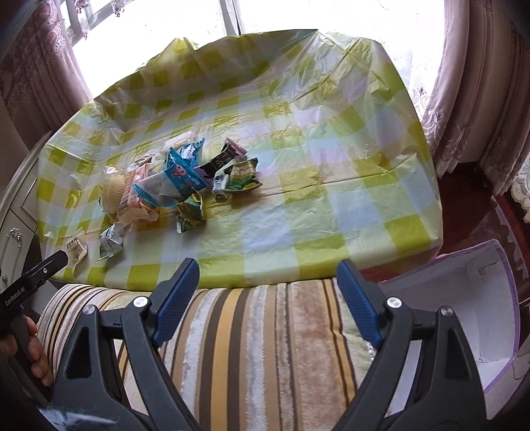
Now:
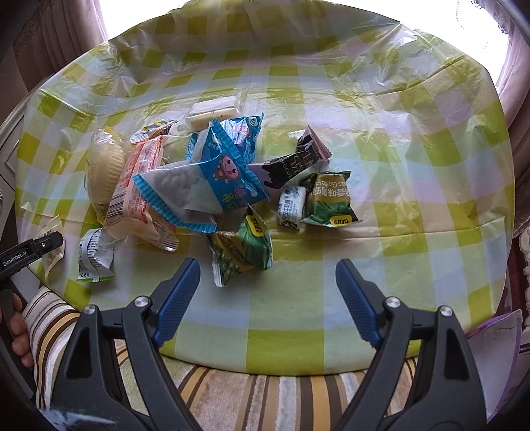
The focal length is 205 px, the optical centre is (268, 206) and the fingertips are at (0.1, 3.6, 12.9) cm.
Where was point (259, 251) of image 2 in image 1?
[198, 208]
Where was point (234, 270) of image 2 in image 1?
[187, 222]
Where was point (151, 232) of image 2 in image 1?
[144, 214]
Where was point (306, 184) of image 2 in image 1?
[229, 172]
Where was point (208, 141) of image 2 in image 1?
[168, 159]
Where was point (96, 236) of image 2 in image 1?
[111, 228]
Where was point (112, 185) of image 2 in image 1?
[118, 197]
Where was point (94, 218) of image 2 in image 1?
[108, 223]
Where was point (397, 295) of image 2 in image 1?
[298, 227]
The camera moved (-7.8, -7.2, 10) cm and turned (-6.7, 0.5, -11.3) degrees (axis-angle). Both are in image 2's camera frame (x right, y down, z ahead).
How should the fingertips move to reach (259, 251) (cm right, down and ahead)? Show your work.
Same point in image 1: (198, 208)
Lens distortion: small
Corrected for the turn = (198, 208) rotated by (6.7, -0.5, 11.3) degrees = (199, 170)
Disparity in y = 170 - 251 = -81 px
Pixels from centre = 170 - 206 = -36 px
Depth = (focal length * move down - pixels from centre * move ahead) / disparity = (205 * (-7.2) - (-36) * 10) / (-81) = (-1476 - (-360)) / (-81) = -1116 / (-81) = 13.8 cm
Right of the camera = (x - centre x) * depth / focal length = (259 - 268) * 13.8 / 205 = -0.6 cm
Down from the camera = (y - centre y) * depth / focal length = (251 - 206) * 13.8 / 205 = 3.0 cm
From the fingertips = (right, down, depth) - fingertips = (-0.6, 3.0, 13.8) - (0.1, 3.6, 12.9) = (-0.7, -0.6, 0.9) cm
Between the fingers? maybe
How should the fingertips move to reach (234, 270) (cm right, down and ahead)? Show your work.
Same point in image 1: (187, 222)
Lens distortion: small
Corrected for the turn = (187, 222) rotated by (6.7, -0.5, 11.3) degrees = (186, 182)
Disparity in y = 182 - 270 = -88 px
Pixels from centre = 182 - 206 = -24 px
Depth = (focal length * move down - pixels from centre * move ahead) / disparity = (205 * (-7.2) - (-24) * 10) / (-88) = (-1476 - (-240)) / (-88) = -1236 / (-88) = 14.0 cm
Right of the camera: about -2.5 cm
Down from the camera: about 4.6 cm
From the fingertips = (right, down, depth) - fingertips = (-2.5, 4.6, 14.0) - (0.1, 3.6, 12.9) = (-2.6, 1.0, 1.1) cm
Between the fingers? maybe
